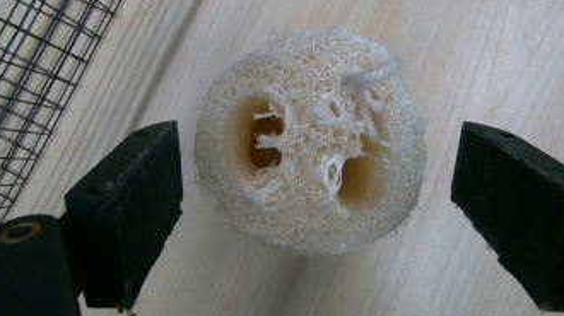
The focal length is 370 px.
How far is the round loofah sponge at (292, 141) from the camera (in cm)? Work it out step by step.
True span ≈ 5.9 cm
Opposite edges: (195, 141), (423, 141)
Span in pixels = 423 - 195 = 228 px
Distance = focal length * true span / span in pixels = 370 * 5.9 / 228 = 9.6 cm
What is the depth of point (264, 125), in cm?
10.3
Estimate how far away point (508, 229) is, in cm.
7.9
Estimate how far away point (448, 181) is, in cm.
16.8
